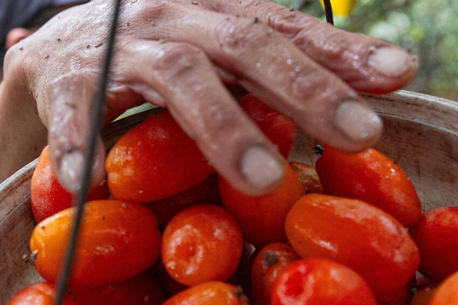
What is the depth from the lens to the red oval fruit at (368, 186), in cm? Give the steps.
Opposite edges: (315, 163), (421, 208)
Physical size across the view: about 4.4 cm
Size in pixels = sqrt((421 - 315)^2 + (208 - 163)^2) = 115 px
Focal length: about 670 px
Distance = focal length * physical size / size in pixels = 670 * 4.4 / 115 = 25.6 cm
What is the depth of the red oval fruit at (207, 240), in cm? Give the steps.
Opposite edges: (201, 204), (200, 283)
Physical size across the view: about 2.8 cm
Size in pixels = sqrt((201 - 200)^2 + (283 - 204)^2) = 79 px
Distance = focal length * physical size / size in pixels = 670 * 2.8 / 79 = 23.7 cm
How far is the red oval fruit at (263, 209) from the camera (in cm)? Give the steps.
Opposite edges: (219, 193), (304, 193)
Physical size across the view: about 3.3 cm
Size in pixels = 304 - 219 = 85 px
Distance = focal length * physical size / size in pixels = 670 * 3.3 / 85 = 26.0 cm
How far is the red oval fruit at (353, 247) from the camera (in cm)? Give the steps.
Opposite edges: (292, 207), (414, 274)
Physical size across the view: about 4.8 cm
Size in pixels = sqrt((414 - 292)^2 + (274 - 207)^2) = 139 px
Distance = focal length * physical size / size in pixels = 670 * 4.8 / 139 = 23.1 cm
